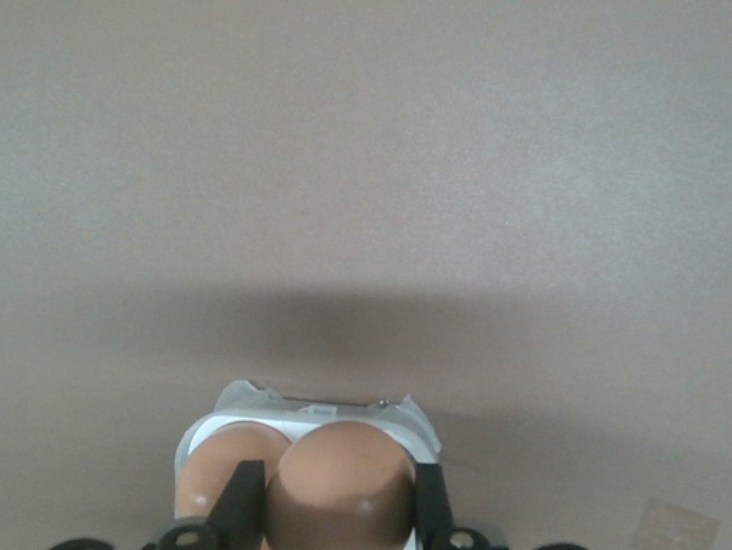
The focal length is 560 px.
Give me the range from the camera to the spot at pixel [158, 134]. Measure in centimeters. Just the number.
24.8
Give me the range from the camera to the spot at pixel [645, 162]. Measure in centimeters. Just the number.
21.5
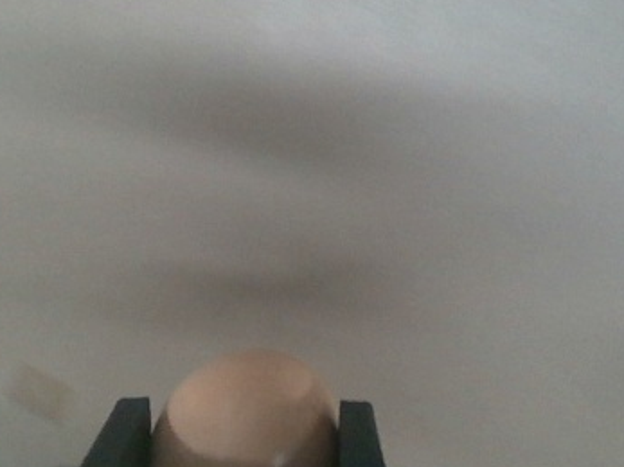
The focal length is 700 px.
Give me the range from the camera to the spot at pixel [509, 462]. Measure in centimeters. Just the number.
33.7
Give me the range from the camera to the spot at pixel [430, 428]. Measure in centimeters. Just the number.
33.5
